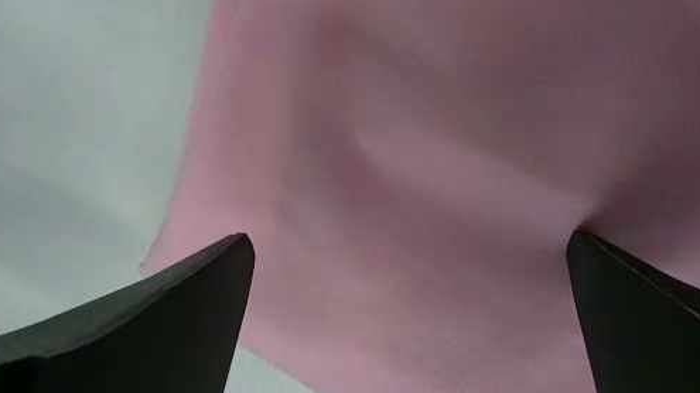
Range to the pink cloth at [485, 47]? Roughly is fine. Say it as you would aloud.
fifteen centimetres
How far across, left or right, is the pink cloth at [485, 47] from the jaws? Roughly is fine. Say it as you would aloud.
two centimetres to the right
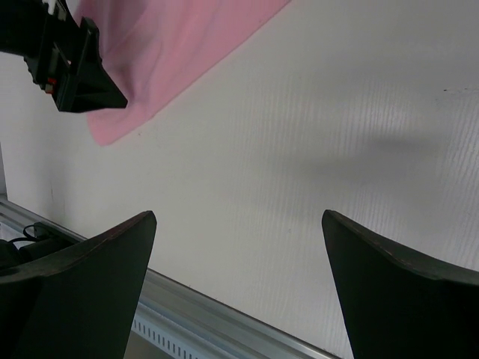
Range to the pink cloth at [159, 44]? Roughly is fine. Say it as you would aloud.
thirty-six centimetres
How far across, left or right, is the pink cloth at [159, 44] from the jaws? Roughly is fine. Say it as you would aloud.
ten centimetres to the left
